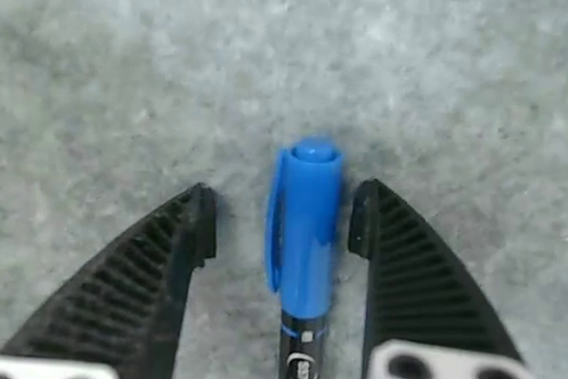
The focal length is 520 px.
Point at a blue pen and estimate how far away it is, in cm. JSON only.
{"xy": [308, 179], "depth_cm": 10.9}
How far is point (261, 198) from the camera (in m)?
0.121
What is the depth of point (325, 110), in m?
0.113
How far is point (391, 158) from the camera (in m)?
0.117
